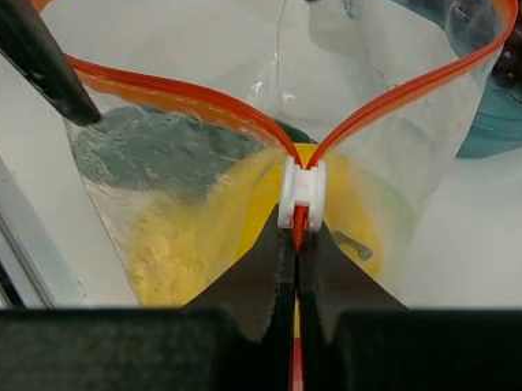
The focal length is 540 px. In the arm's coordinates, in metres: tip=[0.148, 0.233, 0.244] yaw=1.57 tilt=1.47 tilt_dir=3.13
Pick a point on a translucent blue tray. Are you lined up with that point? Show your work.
Translucent blue tray: at (507, 123)
Spot straight below the gripper: (257, 381)
Gap right in the picture ≈ 0.167 m
Gap up in the picture ≈ 0.158 m
Picture right, in the arm's axes = (cos(yaw), sin(yaw)) = (cos(1.57), sin(1.57)) = (0.001, 1.000)
Picture up, in the arm's axes = (-sin(yaw), cos(yaw)) = (-1.000, 0.001)
Move = gap right × picture right + gap up × picture up = 0.167 × (0.001, 1.000) + 0.158 × (-1.000, 0.001) = (-0.158, 0.167) m
Target = tip + move = (0.148, 0.233) + (-0.158, 0.167) = (-0.010, 0.400) m
Length of the move = √((-0.158)² + 0.167²) = 0.230 m
Lined up (within 0.02 m)? 0.230 ≥ 0.02, so no
